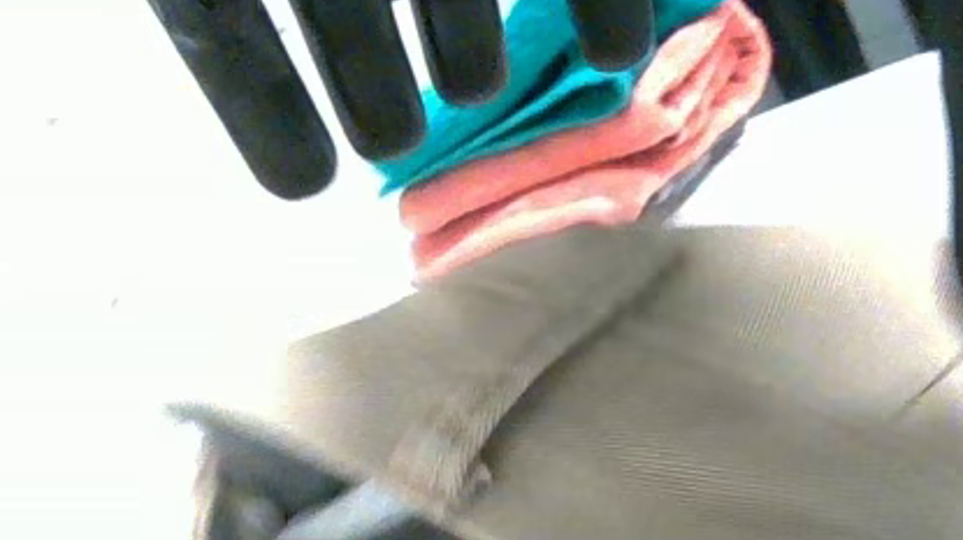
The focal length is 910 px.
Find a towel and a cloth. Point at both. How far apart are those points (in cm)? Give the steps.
Towel: pixel (555, 91), depth ≈ 48.5 cm
Cloth: pixel (592, 172), depth ≈ 50.6 cm
Difference in the image plane ≈ 4.5 cm
Depth difference = 50.6 - 48.5 = 2.1 cm
Straight-line distance = √(difference in the image plane² + depth difference²) = √(4.5² + 2.1²) = 5.0 cm
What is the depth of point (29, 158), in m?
0.674
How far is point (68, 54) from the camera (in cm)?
71.5
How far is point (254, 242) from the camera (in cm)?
81.1
